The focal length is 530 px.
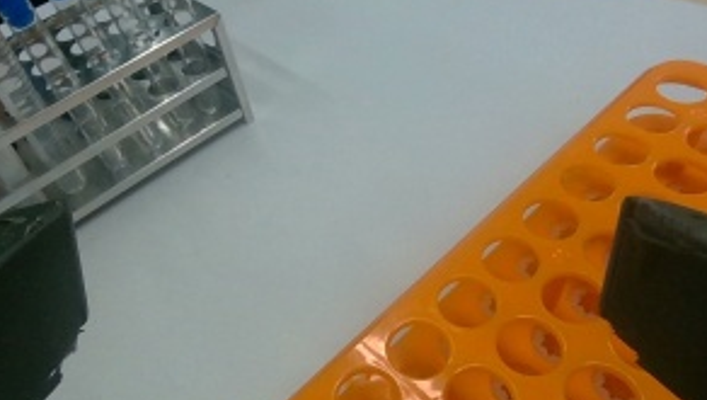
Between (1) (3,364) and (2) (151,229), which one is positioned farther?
(2) (151,229)

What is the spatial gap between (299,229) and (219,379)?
0.276 ft

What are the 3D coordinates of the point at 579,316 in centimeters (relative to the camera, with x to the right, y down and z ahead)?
(6.8, 3.6, 16.5)

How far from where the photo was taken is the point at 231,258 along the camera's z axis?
0.842 feet

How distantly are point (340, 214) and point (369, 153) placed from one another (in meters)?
0.045

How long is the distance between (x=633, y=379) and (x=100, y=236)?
25.2cm

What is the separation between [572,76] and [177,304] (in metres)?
0.253

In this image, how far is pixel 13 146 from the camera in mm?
270

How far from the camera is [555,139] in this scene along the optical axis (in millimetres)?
286

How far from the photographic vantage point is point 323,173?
0.290 m

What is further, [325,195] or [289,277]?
[325,195]

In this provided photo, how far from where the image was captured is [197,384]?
0.695ft

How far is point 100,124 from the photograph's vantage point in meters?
0.272

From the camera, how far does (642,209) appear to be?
7.9 cm

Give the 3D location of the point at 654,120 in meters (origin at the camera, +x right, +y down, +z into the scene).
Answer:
(0.118, -0.031, 0.220)

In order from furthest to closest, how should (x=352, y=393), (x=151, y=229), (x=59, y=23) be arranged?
(x=59, y=23), (x=151, y=229), (x=352, y=393)

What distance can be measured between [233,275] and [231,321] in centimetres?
2.6

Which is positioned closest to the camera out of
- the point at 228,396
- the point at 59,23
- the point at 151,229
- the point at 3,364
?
the point at 3,364

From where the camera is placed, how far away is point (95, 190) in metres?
0.284

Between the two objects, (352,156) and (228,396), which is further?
(352,156)

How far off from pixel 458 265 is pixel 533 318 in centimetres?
2.9

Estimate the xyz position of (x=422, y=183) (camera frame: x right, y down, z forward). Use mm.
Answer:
(35, -8, 276)

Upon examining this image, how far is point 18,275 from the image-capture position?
6.0 cm
